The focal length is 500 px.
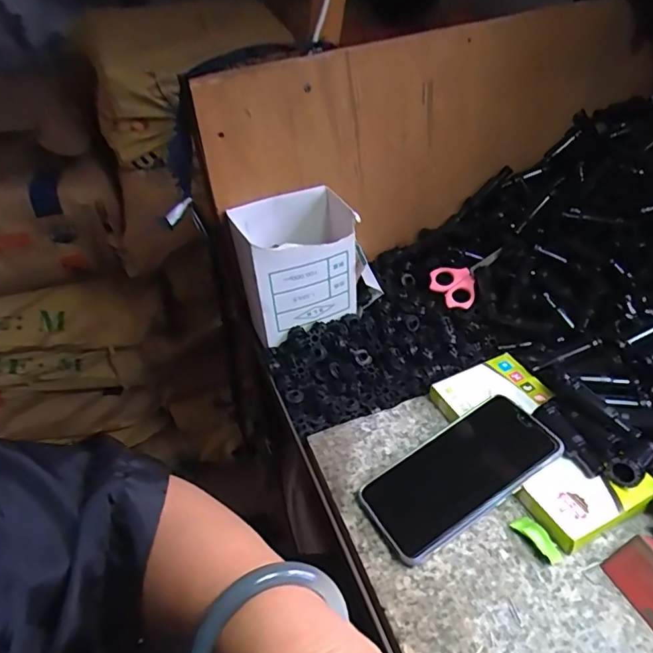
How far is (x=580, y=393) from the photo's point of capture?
42.2 cm

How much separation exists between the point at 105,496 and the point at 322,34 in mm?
452

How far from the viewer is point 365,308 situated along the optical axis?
608 mm

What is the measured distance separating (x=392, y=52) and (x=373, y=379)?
0.338 metres

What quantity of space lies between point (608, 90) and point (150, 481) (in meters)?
0.746

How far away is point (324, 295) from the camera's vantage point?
56.6 centimetres

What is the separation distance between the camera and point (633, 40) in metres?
0.650

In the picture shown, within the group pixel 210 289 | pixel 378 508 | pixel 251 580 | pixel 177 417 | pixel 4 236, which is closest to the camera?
pixel 251 580

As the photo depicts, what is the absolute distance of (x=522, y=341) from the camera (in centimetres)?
54.4

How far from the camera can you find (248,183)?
21.58 inches

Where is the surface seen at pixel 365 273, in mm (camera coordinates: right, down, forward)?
(45, -62, 580)

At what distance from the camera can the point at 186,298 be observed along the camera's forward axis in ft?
3.408

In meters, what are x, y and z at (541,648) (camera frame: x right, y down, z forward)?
(0.139, 0.208, 0.327)

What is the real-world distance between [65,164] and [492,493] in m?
0.833

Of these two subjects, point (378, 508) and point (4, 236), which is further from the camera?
point (4, 236)

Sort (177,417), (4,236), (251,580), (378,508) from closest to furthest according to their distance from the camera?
(251,580)
(378,508)
(4,236)
(177,417)

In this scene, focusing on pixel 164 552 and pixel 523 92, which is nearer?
pixel 164 552

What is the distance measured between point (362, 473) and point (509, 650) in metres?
0.164

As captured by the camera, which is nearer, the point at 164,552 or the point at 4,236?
the point at 164,552

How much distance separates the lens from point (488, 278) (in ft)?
1.943

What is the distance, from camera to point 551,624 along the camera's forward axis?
33.8cm

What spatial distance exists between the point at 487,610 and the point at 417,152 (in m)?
0.479

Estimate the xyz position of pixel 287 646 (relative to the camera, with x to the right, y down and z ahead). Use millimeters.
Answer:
(-14, 116, 183)
